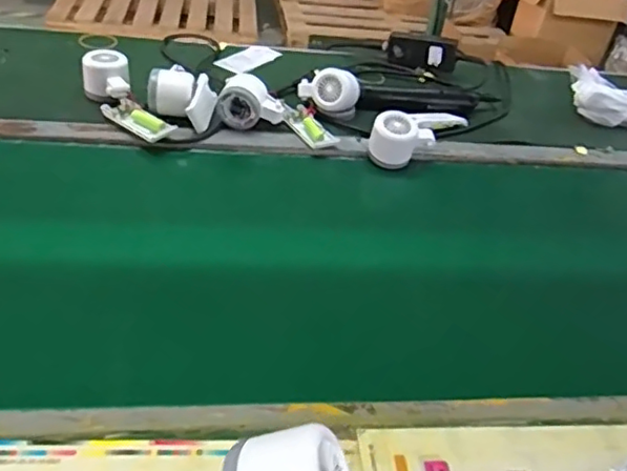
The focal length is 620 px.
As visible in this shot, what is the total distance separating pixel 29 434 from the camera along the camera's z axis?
17.50 inches

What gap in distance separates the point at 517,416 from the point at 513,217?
311 millimetres

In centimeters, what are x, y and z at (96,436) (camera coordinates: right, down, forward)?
(-15.5, 14.4, 44.9)

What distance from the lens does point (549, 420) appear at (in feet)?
1.644

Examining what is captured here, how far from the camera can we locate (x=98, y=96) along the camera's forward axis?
838 millimetres

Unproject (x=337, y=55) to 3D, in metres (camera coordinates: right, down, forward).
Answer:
(0.042, -0.310, 1.071)

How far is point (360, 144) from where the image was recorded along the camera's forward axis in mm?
849

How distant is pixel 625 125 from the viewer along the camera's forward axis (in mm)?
967

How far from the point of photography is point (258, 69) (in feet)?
3.367

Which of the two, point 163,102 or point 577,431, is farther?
point 163,102

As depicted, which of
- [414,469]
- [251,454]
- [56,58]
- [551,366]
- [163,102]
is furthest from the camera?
[56,58]

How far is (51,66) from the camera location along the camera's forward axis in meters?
0.959

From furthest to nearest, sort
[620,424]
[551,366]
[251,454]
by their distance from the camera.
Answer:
[551,366] > [620,424] > [251,454]

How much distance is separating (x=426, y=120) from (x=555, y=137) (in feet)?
0.715

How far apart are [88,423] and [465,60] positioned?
84.5 centimetres

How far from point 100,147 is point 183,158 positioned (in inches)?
3.98

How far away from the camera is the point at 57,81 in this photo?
934 mm

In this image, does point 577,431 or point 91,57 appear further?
point 91,57

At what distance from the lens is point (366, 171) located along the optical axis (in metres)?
0.819

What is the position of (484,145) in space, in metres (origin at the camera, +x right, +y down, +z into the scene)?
(0.244, -0.128, 0.885)

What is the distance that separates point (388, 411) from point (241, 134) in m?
0.466

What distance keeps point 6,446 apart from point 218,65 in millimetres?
725

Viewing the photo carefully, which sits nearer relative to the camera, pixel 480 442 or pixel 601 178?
pixel 480 442
